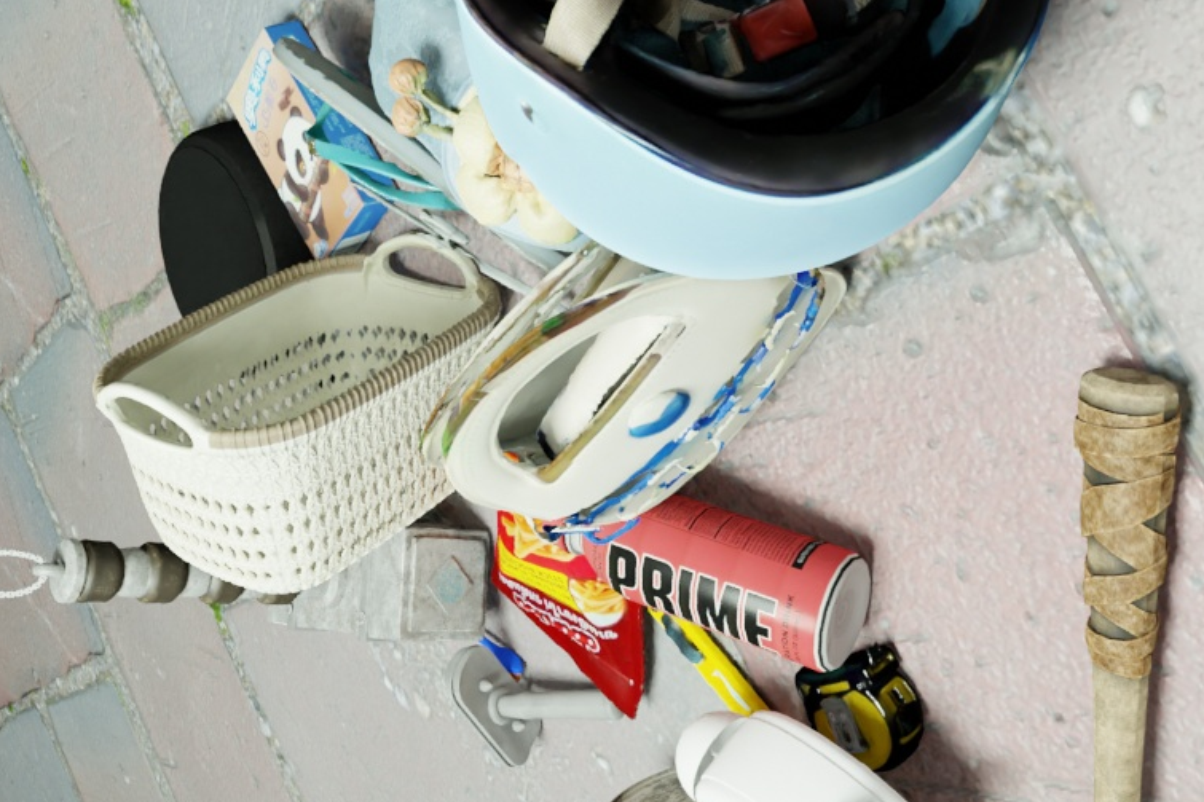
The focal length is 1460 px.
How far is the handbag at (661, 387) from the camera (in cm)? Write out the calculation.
Edge pixels: (424, 449), (845, 286)
Real span parallel to the image plane ≈ 21.5 cm
Apparent span = √((845 - 424)² + (449 - 286)²) = 451 px
Distance from the camera = focal length × real span / apparent span = 1460 × 21.5 / 451 = 69.6 cm
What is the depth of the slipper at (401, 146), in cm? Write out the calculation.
Edge pixels: (276, 42), (558, 262)
Real span parallel to the image plane ≈ 21.8 cm
Apparent span = √((558 - 276)² + (262 - 42)²) = 358 px
Distance from the camera = focal length × real span / apparent span = 1460 × 21.8 / 358 = 88.9 cm
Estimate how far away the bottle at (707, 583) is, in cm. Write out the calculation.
Edge pixels: (581, 538), (858, 643)
Real span parallel to the image plane ≈ 15.8 cm
Apparent span = √((858 - 581)² + (643 - 538)²) = 296 px
Distance from the camera = focal length × real span / apparent span = 1460 × 15.8 / 296 = 77.9 cm
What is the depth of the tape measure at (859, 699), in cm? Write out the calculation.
Edge pixels: (850, 653), (890, 770)
Real span parallel to the image plane ≈ 6.4 cm
Apparent span = √((890 - 850)² + (770 - 653)²) = 124 px
Distance from the camera = focal length × real span / apparent span = 1460 × 6.4 / 124 = 75.4 cm
